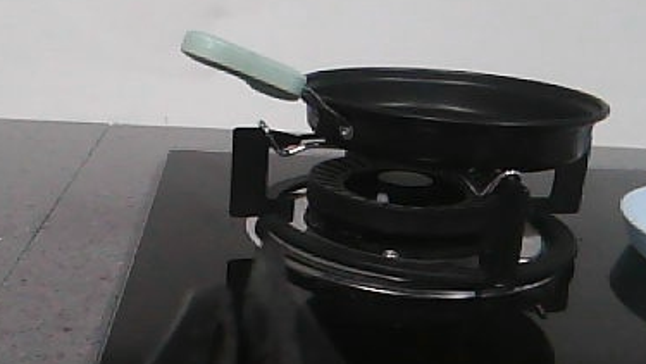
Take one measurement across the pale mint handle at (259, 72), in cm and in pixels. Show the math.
True span ~ 6.2 cm
Endpoints: (182, 41), (302, 90)
Apparent span = sqrt((302 - 182)**2 + (90 - 41)**2) = 130 px
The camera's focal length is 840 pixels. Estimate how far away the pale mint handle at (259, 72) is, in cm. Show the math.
Distance = focal length * true span / apparent span = 840 * 6.2 / 130 = 40.1 cm
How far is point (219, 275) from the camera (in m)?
0.425
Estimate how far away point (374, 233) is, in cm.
43.2
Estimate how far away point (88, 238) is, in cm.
47.7
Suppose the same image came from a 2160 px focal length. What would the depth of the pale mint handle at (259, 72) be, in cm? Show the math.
Distance = focal length * true span / apparent span = 2160 * 6.2 / 130 = 103.0 cm
